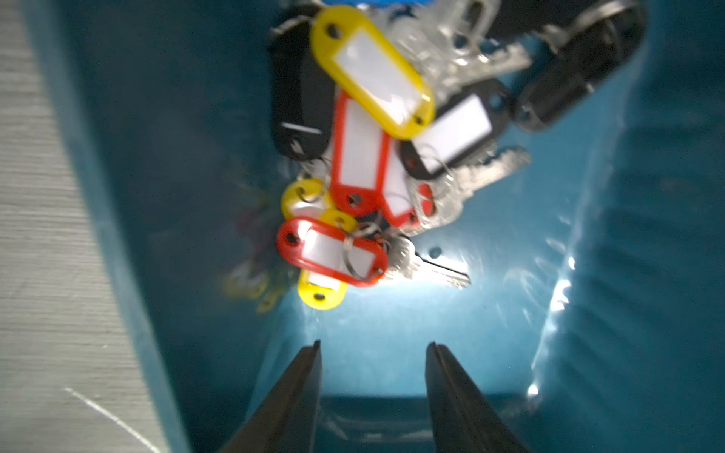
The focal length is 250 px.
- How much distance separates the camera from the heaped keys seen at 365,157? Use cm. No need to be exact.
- 10 centimetres
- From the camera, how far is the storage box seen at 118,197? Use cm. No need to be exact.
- 5 centimetres
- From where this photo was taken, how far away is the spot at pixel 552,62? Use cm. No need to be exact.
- 9 centimetres
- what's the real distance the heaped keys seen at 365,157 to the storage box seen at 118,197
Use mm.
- 71 millimetres
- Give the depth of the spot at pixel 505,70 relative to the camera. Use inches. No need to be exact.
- 4 inches
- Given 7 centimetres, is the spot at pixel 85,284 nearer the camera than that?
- nope
